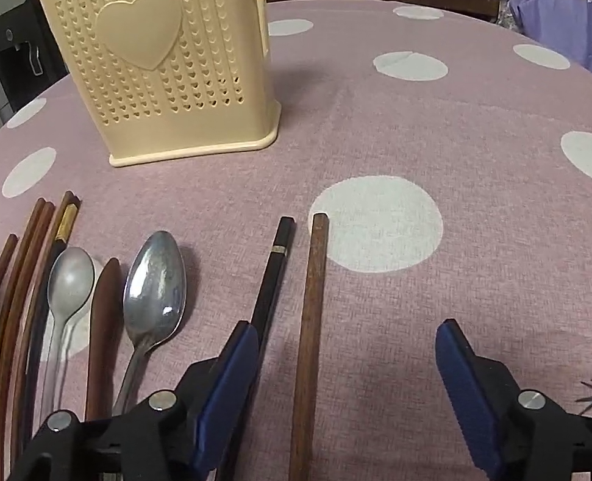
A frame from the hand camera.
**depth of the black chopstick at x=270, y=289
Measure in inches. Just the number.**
6.6

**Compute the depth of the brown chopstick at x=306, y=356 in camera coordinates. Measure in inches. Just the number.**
5.8

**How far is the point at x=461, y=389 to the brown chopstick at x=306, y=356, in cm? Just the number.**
7.3

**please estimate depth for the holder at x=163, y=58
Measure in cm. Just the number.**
19.7

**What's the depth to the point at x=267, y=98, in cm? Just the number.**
23.9

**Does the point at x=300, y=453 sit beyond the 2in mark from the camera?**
Yes

